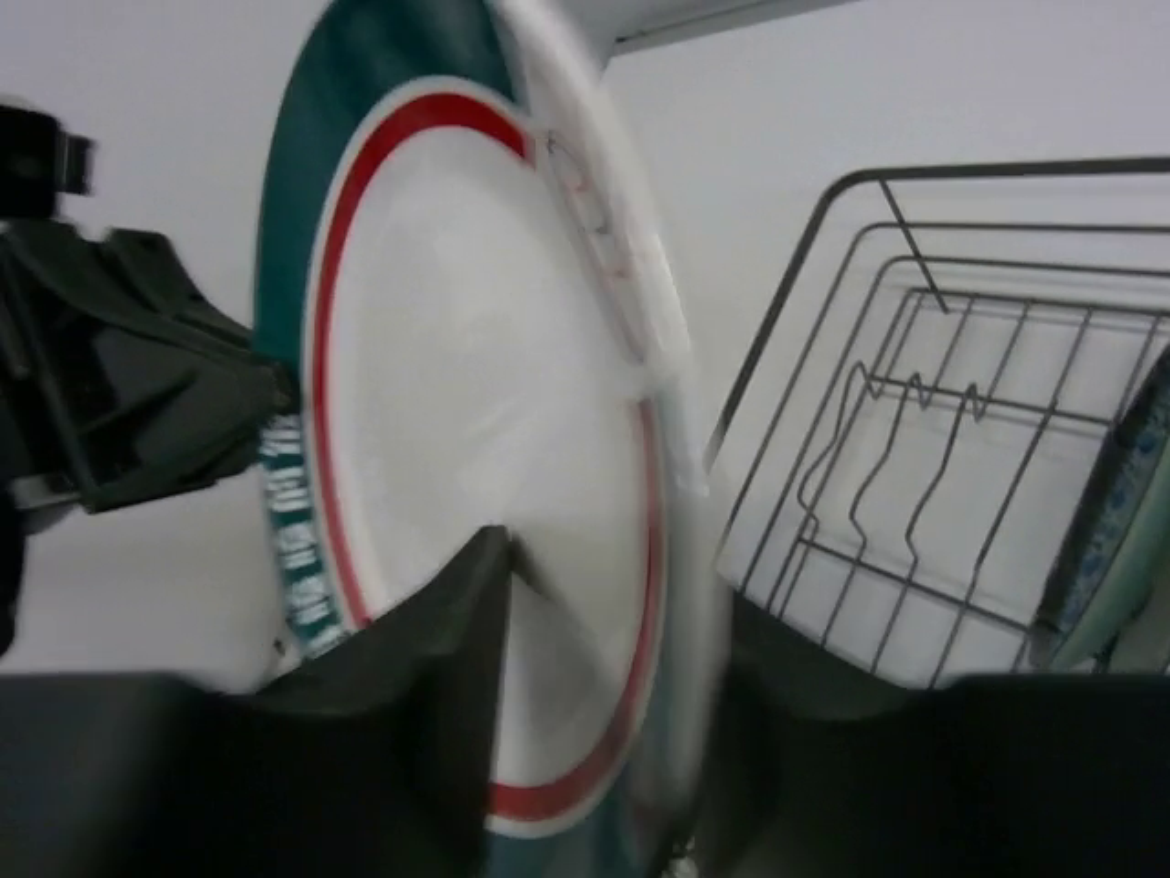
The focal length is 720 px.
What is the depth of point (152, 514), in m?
0.73
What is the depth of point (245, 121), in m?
0.71
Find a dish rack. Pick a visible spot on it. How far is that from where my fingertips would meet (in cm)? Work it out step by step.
Where the fingertips would meet: pixel (584, 552), depth ~ 14.9 cm
Dish rack: pixel (911, 428), depth ~ 43.3 cm
Forward = object depth - fingertip depth = 43.3 - 14.9 = 28.4 cm
Right of the fingertips ~ 19.2 cm
Down from the fingertips ~ -3.3 cm
Distance = sqrt(forward**2 + right**2 + down**2) = sqrt(28.4**2 + 19.2**2 + (-3.3)**2) = 34.4 cm
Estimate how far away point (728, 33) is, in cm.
70.0
